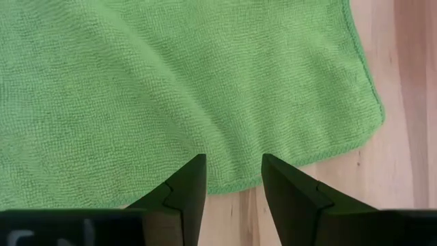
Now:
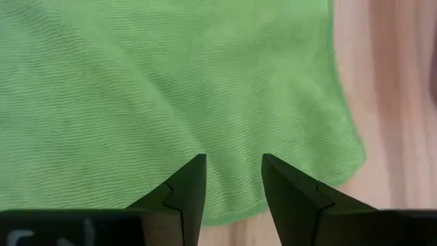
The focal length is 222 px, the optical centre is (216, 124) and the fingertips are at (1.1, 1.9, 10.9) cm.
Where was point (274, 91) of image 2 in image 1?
[283, 51]
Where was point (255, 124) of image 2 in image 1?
[263, 88]
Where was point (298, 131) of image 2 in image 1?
[309, 94]
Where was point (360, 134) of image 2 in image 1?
[378, 94]
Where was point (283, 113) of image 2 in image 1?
[293, 74]
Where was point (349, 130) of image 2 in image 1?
[366, 89]
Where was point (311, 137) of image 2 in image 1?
[323, 99]
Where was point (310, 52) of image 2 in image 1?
[321, 5]
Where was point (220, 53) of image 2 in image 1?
[223, 11]
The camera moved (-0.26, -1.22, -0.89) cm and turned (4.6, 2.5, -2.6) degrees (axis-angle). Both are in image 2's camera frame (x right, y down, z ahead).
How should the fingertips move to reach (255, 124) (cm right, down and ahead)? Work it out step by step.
Match in image 1: (263, 88)
Lens distortion: small
With the camera's turn undone = (263, 88) rotated by (-4.6, -2.5, 2.6) degrees = (254, 108)
Disparity in y = 108 - 124 = -16 px
Pixels from centre = 108 - 124 = -16 px
Depth = (focal length * move down - pixels from centre * move ahead) / disparity = (222 * (-1.22) - (-16) * (-0.89)) / (-16) = (-270.84 - 14.24) / (-16) = -285.08 / (-16) = 17.8 cm
Right of the camera = (x - centre x) * depth / focal length = (255 - 216) * 17.8 / 222 = 3.1 cm
Down from the camera = (y - centre y) * depth / focal length = (124 - 124) * 17.8 / 222 = 0.0 cm
From the fingertips = (right, down, depth) - fingertips = (3.1, 0.0, 17.8) - (1.1, 1.9, 10.9) = (2.0, -1.9, 6.9) cm
If I closed now, would that point be between the fingertips? no
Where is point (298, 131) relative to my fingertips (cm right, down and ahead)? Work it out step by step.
Match in image 1: (309, 94)
Lens distortion: small
With the camera's turn undone = (309, 94) rotated by (-4.6, -2.5, 2.6) degrees = (298, 116)
Disparity in y = 116 - 131 = -15 px
Pixels from centre = 116 - 124 = -8 px
Depth = (focal length * move down - pixels from centre * move ahead) / disparity = (222 * (-1.22) - (-8) * (-0.89)) / (-15) = (-270.84 - 7.12) / (-15) = -277.96 / (-15) = 18.5 cm
Right of the camera = (x - centre x) * depth / focal length = (298 - 216) * 18.5 / 222 = 6.8 cm
Down from the camera = (y - centre y) * depth / focal length = (131 - 124) * 18.5 / 222 = 0.6 cm
From the fingertips = (right, down, depth) - fingertips = (6.8, 0.6, 18.5) - (1.1, 1.9, 10.9) = (5.7, -1.3, 7.6) cm
If I closed now, would that point be between the fingertips? no
